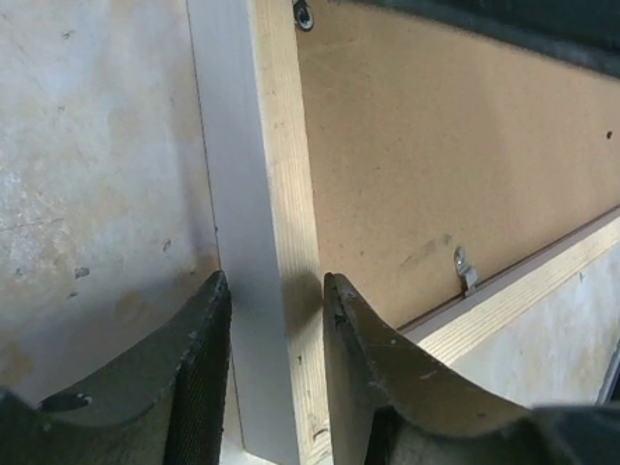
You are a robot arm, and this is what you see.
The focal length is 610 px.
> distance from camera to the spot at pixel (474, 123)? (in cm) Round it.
About 24 centimetres.
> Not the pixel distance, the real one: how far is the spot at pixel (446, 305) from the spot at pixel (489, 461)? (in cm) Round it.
About 19 centimetres, straight-line.
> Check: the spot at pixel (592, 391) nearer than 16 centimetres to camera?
no
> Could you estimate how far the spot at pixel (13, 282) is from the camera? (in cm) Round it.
Around 11 centimetres.
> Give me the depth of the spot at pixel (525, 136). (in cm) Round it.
The camera is 28 centimetres from the spot at pixel (525, 136).
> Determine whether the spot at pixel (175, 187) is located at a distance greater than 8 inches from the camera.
no
